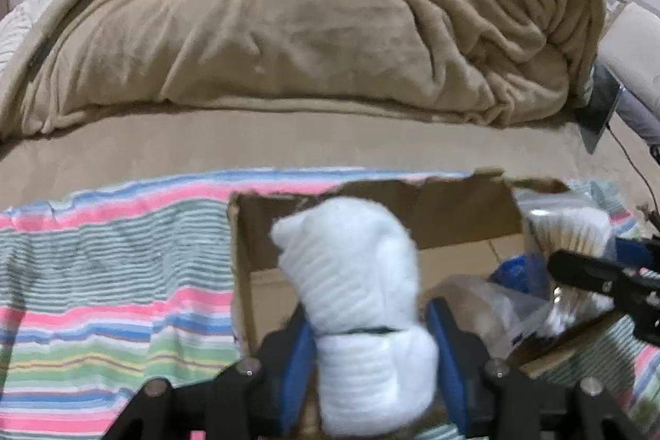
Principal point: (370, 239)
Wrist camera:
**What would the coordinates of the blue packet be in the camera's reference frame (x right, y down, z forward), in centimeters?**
(10.4, 3.1, 21.4)

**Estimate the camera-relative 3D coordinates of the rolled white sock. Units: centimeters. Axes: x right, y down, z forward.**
(-0.2, 2.4, 9.6)

